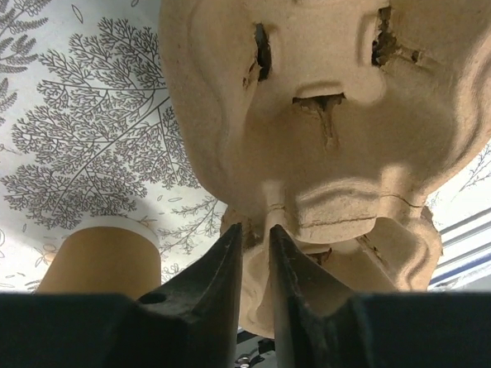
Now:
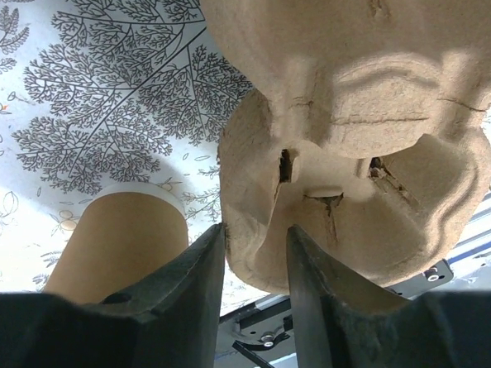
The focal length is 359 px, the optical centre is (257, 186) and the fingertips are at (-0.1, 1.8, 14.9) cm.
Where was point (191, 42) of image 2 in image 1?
[161, 104]
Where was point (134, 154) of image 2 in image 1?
[112, 196]
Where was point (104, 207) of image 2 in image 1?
[83, 244]
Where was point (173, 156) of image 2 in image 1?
[148, 198]
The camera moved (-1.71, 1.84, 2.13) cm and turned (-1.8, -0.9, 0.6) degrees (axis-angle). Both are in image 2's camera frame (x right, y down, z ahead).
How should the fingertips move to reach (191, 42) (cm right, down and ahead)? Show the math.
Match in image 1: (161, 104)
Lens distortion: small
Corrected for the turn = (161, 104) rotated by (1.8, 0.9, -0.6) degrees = (165, 93)
Shift in y = 93 − 42 = 51 px
Pixels from centre = 93 − 186 = -93 px
Depth = (focal length × move down − pixels from centre × move ahead) ÷ shift = (359 × 1.84 − (-93) × 2.13) ÷ 51 = (660.56 − (-198.09)) ÷ 51 = 858.65 ÷ 51 = 16.8 cm
Right of the camera = (x − centre x) × depth ÷ focal length = (191 − 257) × 16.8 ÷ 359 = -3.1 cm
Down from the camera = (y − centre y) × depth ÷ focal length = (42 − 186) × 16.8 ÷ 359 = -6.7 cm
Offset = (right, down, depth) − fingertips = (-3.1, -6.7, 16.8) − (-0.1, 1.8, 14.9) = (-3.0, -8.5, 1.9) cm
Between the fingers? no
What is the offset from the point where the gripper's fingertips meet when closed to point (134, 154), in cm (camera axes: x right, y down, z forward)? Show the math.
Match in image 1: (112, 196)
Lens distortion: small
Corrected for the turn = (112, 196) rotated by (1.8, 0.9, -0.6) degrees = (119, 186)
Shift in y = 186 − 154 = 32 px
Pixels from centre = 186 − 186 = 0 px
Depth = (focal length × move down − pixels from centre × move ahead) ÷ shift = (359 × 1.84 − 0 × 2.13) ÷ 32 = (660.56 − 0) ÷ 32 = 660.56 ÷ 32 = 20.6 cm
Right of the camera = (x − centre x) × depth ÷ focal length = (134 − 257) × 20.6 ÷ 359 = -7.1 cm
Down from the camera = (y − centre y) × depth ÷ focal length = (154 − 186) × 20.6 ÷ 359 = -1.8 cm
Offset = (right, down, depth) − fingertips = (-7.1, -1.8, 20.6) − (-0.1, 1.8, 14.9) = (-7.0, -3.6, 5.7) cm
Between the fingers? no
